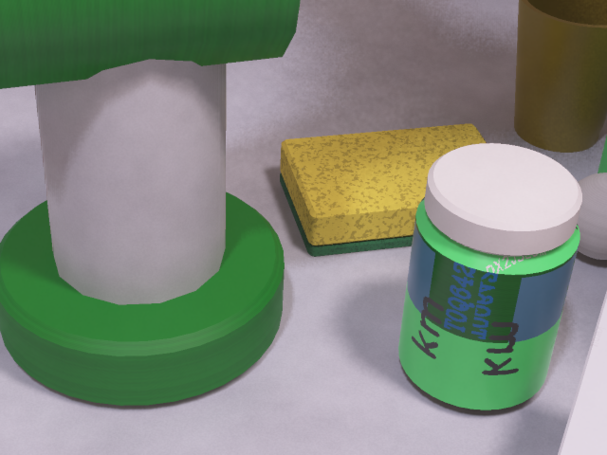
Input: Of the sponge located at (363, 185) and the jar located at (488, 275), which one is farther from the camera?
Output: the sponge
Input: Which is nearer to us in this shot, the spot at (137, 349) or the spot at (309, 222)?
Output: the spot at (137, 349)
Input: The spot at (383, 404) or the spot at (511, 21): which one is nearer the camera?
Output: the spot at (383, 404)
